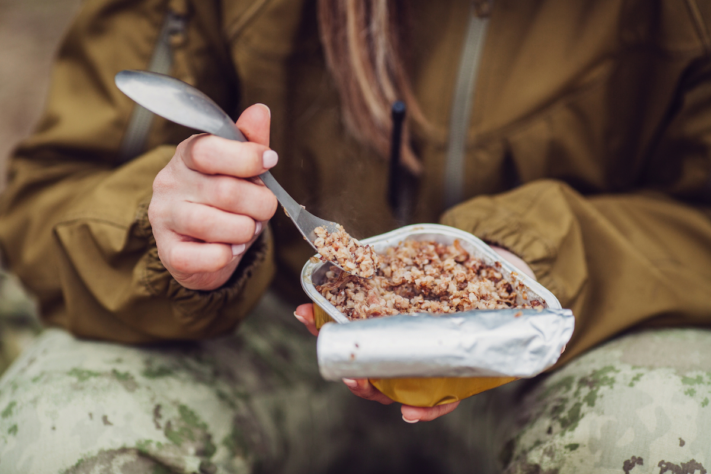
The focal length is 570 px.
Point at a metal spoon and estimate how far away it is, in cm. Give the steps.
Location: (208, 121)
Edges: (125, 70), (370, 277)
Span in pixels = sqrt((370 - 125)^2 + (277 - 70)^2) = 321 px
Real span: about 15.5 cm
Depth = focal length * real span / span in pixels = 570 * 15.5 / 321 = 27.5 cm
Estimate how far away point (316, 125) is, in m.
0.469
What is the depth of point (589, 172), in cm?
45.3
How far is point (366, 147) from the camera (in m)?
0.462
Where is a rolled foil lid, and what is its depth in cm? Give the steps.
Location: (447, 345)
Edges: (319, 352), (570, 337)
Span in pixels = sqrt((570 - 319)^2 + (352 - 337)^2) = 251 px
Real span: about 11.6 cm
Depth = focal length * real span / span in pixels = 570 * 11.6 / 251 = 26.3 cm
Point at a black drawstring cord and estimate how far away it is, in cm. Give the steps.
Location: (394, 161)
Edges: (396, 218), (397, 100)
Span in pixels = sqrt((397 - 396)^2 + (218 - 100)^2) = 118 px
Real span: about 9.0 cm
Depth = focal length * real span / span in pixels = 570 * 9.0 / 118 = 43.5 cm
